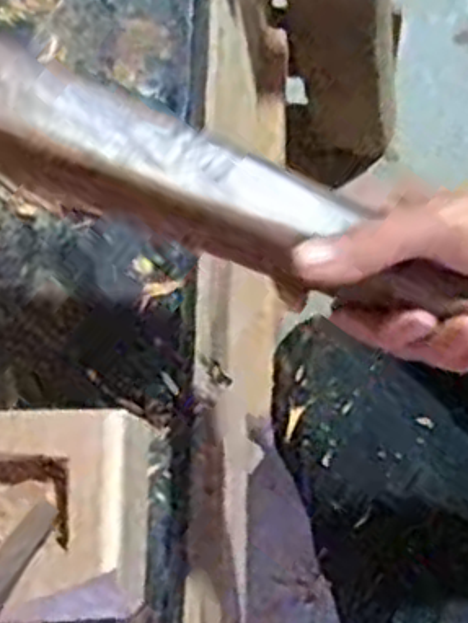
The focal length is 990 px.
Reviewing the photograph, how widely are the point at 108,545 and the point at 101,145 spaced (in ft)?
0.531

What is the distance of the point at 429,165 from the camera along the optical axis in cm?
116.0

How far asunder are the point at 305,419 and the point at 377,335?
0.219 m

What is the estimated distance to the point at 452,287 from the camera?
0.401m

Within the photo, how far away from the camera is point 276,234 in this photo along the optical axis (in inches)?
15.65

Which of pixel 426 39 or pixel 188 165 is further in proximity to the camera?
pixel 426 39

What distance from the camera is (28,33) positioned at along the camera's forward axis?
20.83 inches

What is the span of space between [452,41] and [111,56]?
78.8 centimetres

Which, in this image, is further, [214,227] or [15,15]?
[15,15]

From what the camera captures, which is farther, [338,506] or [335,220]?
[338,506]

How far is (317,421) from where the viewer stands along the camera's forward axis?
62.9cm

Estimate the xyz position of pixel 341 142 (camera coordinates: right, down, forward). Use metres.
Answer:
(0.122, -0.191, 1.102)

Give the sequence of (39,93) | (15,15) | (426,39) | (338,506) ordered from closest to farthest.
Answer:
(39,93) < (15,15) < (338,506) < (426,39)

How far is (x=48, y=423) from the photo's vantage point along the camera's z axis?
0.424 m

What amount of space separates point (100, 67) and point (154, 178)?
157 millimetres

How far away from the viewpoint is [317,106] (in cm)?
108.0

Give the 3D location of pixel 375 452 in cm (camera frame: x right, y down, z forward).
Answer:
(8.7, 8.6, 60.3)

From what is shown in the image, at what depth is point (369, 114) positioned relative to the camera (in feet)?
3.493

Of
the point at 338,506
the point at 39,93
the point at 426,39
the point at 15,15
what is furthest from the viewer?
the point at 426,39

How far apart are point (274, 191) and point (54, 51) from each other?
18.9cm

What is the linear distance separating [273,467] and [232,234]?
1.212 ft

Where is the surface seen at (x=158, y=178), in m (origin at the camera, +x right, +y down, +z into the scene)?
(-0.029, -0.053, 0.390)

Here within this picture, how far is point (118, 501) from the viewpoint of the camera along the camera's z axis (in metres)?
0.420
